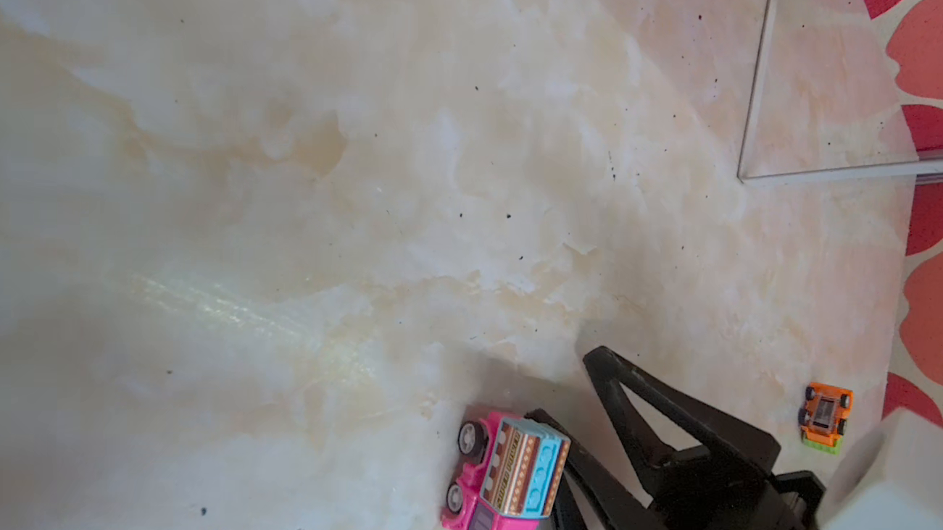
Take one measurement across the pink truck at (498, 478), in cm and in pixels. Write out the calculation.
Actual size ≈ 4.0 cm
Edges: (459, 468), (556, 493)
Apparent size = √((556 − 459)² + (493 − 468)²) = 100 px
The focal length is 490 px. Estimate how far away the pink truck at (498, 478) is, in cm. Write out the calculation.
Depth = focal length × actual size ÷ apparent size = 490 × 4.0 ÷ 100 = 19.6 cm
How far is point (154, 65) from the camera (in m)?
0.131
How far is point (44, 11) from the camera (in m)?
0.117
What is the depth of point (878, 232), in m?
0.549
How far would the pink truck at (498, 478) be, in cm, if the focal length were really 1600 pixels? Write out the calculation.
Depth = focal length × actual size ÷ apparent size = 1600 × 4.0 ÷ 100 = 64.0 cm
